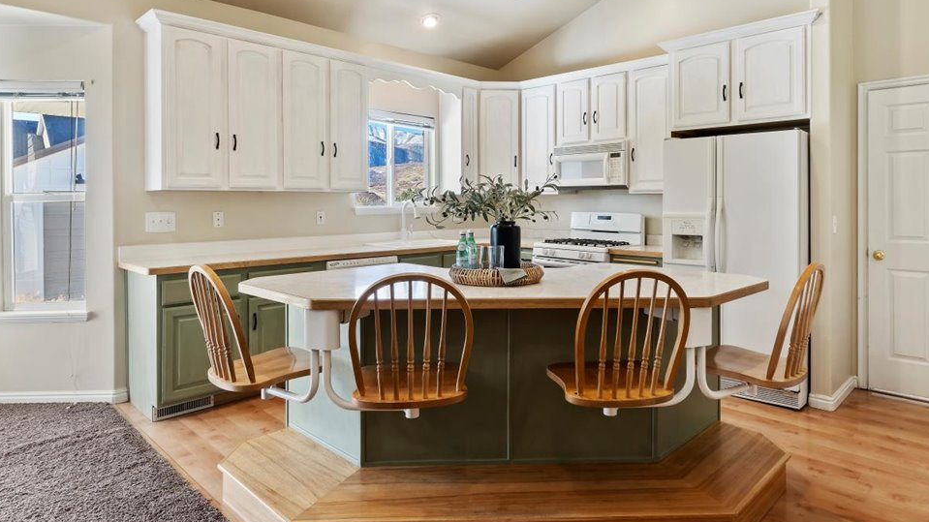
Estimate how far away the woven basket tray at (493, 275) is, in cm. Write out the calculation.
Endpoints: (450, 277), (543, 272)
Physical size ≈ 38.6 cm
Apparent size = √((543 - 450)² + (277 - 272)²) = 93 px
Focal length ≈ 560 px
Depth = focal length × physical size / apparent size = 560 × 38.6 / 93 = 232.4 cm
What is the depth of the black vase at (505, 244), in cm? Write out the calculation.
Endpoints: (505, 219), (505, 268)
Physical size ≈ 21.5 cm
Apparent size = 268 - 219 = 49 px
Depth = focal length × physical size / apparent size = 560 × 21.5 / 49 = 245.7 cm
